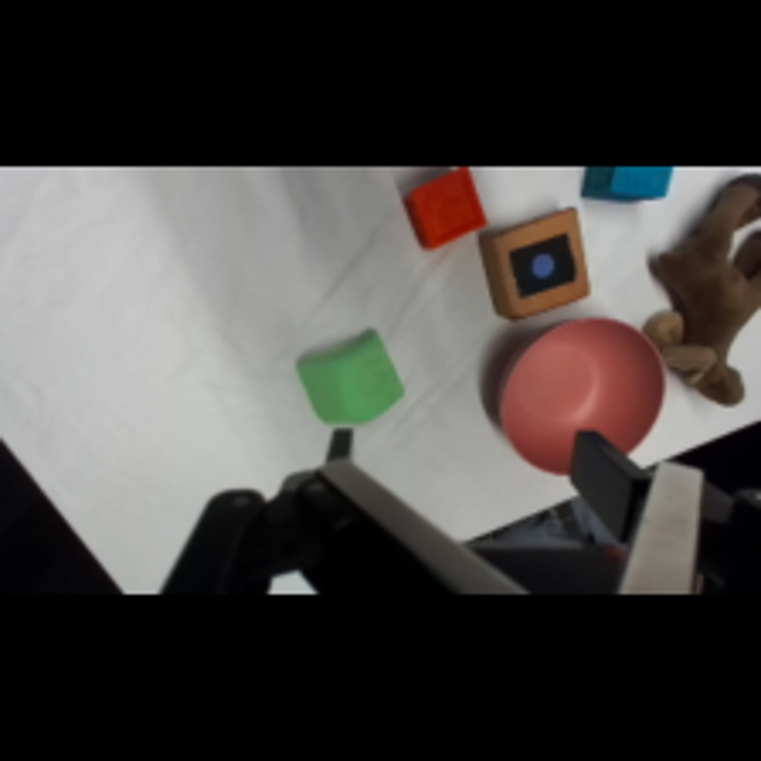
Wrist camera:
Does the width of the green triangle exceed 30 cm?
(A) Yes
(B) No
B
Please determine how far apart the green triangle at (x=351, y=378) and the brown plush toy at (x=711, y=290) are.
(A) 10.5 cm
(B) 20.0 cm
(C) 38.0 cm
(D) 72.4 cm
C
